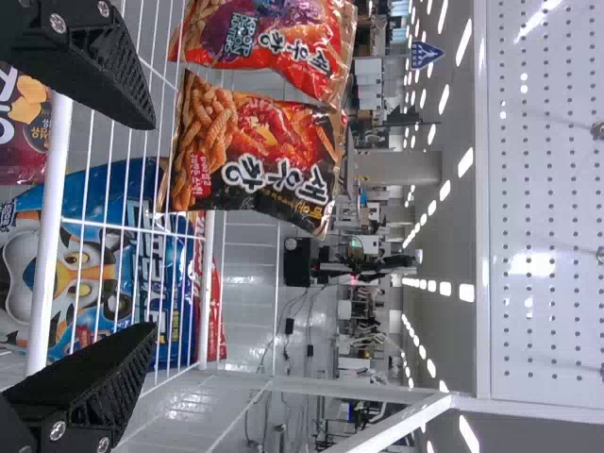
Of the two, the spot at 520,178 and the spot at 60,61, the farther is the spot at 520,178.
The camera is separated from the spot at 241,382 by 47 cm.
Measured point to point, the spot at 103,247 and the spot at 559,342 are 53 cm apart.
